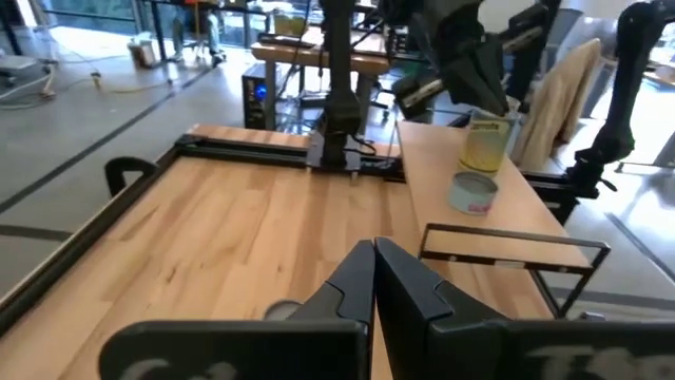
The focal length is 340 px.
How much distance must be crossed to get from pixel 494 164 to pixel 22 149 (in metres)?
3.038

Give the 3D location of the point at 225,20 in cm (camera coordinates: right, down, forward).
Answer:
(-146.2, -218.5, 428.8)

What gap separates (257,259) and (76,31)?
19.208ft

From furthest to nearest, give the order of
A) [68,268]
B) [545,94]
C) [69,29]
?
[69,29], [545,94], [68,268]

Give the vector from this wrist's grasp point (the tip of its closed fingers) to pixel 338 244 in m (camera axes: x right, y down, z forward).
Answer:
(-0.015, 0.070, 0.493)

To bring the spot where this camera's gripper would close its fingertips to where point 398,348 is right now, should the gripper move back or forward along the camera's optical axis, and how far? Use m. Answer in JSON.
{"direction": "back", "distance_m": 0.031}

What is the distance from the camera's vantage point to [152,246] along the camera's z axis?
552 mm

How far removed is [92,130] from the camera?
2677mm

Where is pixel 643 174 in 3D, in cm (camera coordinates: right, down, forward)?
(270.1, -17.0, 301.7)

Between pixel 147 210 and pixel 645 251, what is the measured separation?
2.667m

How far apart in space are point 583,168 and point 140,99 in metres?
3.631

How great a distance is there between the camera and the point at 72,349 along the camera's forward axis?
15.72 inches

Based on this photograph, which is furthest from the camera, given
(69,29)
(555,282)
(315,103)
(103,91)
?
(69,29)

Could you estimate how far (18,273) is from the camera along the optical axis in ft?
4.833

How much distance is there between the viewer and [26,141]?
7.948ft

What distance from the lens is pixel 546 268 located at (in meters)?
0.387

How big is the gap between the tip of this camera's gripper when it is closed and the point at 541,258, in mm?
361

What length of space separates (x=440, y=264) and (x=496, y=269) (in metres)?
0.097

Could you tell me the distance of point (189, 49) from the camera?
4429 millimetres

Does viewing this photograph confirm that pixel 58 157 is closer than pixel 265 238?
No

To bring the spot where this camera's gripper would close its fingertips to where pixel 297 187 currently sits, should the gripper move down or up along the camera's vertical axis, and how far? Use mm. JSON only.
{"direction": "up", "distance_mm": 33}

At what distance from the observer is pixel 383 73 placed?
1.966m

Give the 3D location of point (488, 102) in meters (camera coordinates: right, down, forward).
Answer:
(0.158, -0.097, 0.363)

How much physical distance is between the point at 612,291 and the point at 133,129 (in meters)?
3.393

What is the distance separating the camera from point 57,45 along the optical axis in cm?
419.8

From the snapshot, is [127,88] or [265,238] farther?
[127,88]

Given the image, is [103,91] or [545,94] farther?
[103,91]
